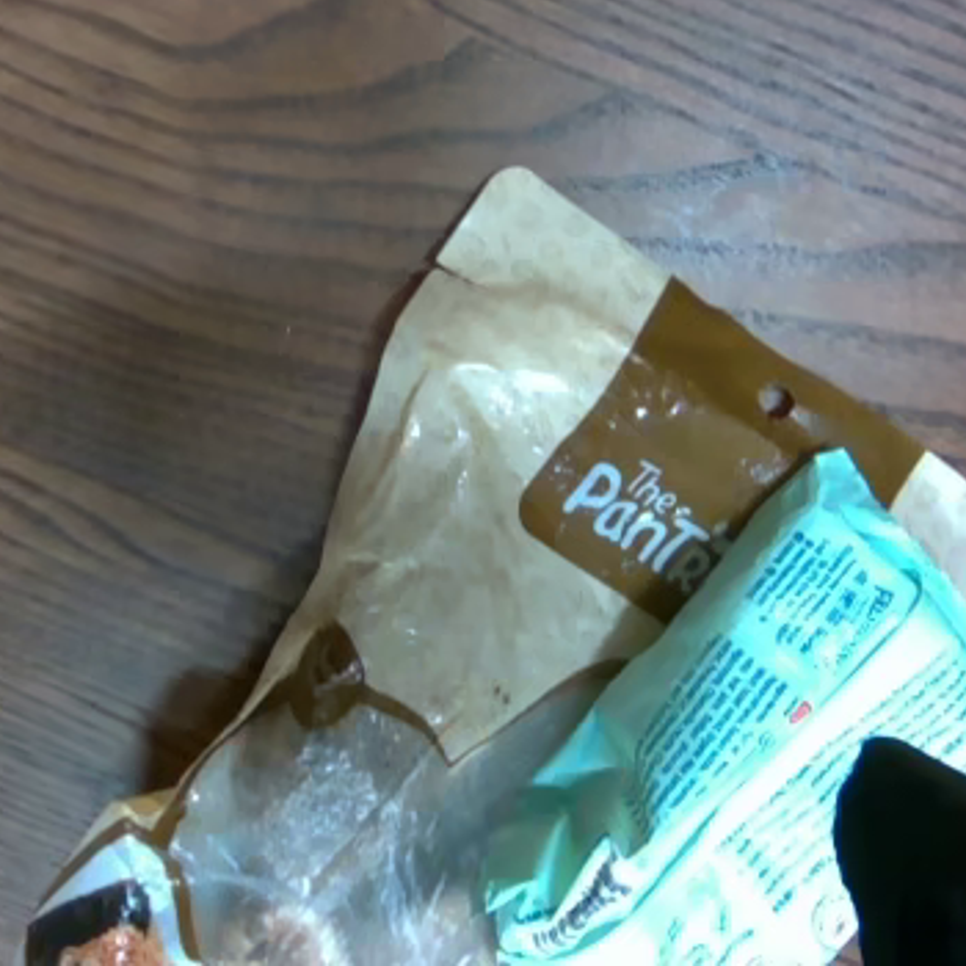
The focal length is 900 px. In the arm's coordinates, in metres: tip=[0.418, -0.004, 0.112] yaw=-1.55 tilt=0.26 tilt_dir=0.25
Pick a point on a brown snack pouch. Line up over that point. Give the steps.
Brown snack pouch: at (592, 423)
Spot straight below the gripper: (380, 547)
Error right in the image ≈ 0.043 m
Error up in the image ≈ 0.025 m
Image right, in the arm's axes = (cos(yaw), sin(yaw)) = (cos(-1.55), sin(-1.55)) = (0.021, -1.000)
Image up, in the arm's axes = (-sin(yaw), cos(yaw)) = (1.000, 0.021)
Move = error right * image right + error up * image up = 0.043 * (0.021, -1.000) + 0.025 * (1.000, 0.021) = (0.026, -0.042) m
New position = tip + move = (0.418, -0.004) + (0.026, -0.042) = (0.444, -0.046) m
Length of the move = sqrt(0.026^2 + (-0.042)^2) = 0.049 m
Lined up to begin with (within 0.02 m)? 0.049 >= 0.02, so no
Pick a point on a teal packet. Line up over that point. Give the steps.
Teal packet: at (661, 859)
Spot straight below the gripper: (380, 547)
Error right in the image ≈ 0.056 m
Error up in the image ≈ -0.055 m
Image right, in the arm's axes = (cos(yaw), sin(yaw)) = (cos(-1.55), sin(-1.55)) = (0.021, -1.000)
Image up, in the arm's axes = (-sin(yaw), cos(yaw)) = (1.000, 0.021)
Move = error right * image right + error up * image up = 0.056 * (0.021, -1.000) + (-0.055) * (1.000, 0.021) = (-0.054, -0.057) m
New position = tip + move = (0.418, -0.004) + (-0.054, -0.057) = (0.364, -0.061) m
Length of the move = sqrt((-0.054)^2 + (-0.057)^2) = 0.079 m
Lined up to begin with (within 0.02 m)? 0.079 >= 0.02, so no
